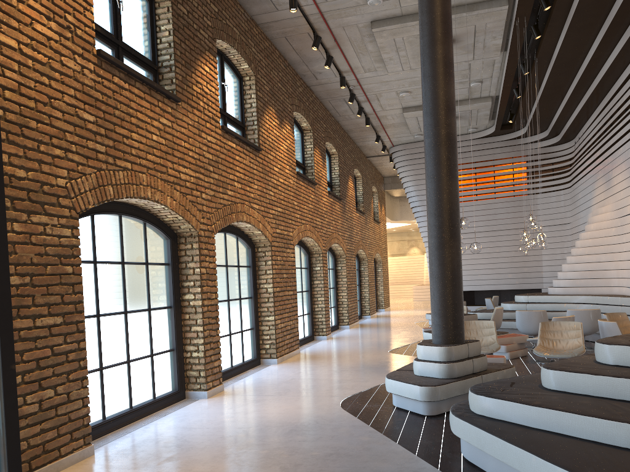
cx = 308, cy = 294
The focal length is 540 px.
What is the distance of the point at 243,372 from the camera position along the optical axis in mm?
9292

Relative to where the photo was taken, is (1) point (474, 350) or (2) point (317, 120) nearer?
(1) point (474, 350)

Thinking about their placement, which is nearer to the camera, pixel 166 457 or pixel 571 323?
pixel 166 457

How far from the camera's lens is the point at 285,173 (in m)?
11.0

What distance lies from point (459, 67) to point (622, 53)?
335cm

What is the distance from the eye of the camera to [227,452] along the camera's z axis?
16.1 feet

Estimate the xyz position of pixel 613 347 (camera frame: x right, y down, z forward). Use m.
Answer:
(2.39, 0.42, 4.25)

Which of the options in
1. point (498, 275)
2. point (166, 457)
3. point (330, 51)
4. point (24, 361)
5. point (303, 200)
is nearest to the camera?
point (24, 361)

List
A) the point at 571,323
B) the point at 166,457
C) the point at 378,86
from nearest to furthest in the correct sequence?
the point at 166,457 → the point at 571,323 → the point at 378,86

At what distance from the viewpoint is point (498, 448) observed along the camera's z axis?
3774mm

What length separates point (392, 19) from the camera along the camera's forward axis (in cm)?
969

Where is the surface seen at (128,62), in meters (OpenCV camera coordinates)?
(-2.10, -2.70, 6.31)

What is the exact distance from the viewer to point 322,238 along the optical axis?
13.7m

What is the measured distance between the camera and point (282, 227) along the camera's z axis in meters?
10.6

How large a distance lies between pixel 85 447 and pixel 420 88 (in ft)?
38.5

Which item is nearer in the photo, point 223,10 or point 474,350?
point 474,350

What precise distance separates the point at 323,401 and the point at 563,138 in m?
13.5

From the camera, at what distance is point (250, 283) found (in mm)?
9903

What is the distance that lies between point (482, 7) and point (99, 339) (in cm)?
827

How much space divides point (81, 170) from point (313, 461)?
3.37 metres

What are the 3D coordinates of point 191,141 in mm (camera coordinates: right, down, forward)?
(-1539, -2021, 7131)

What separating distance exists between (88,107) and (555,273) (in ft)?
50.7

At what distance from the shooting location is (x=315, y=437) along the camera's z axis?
525 cm
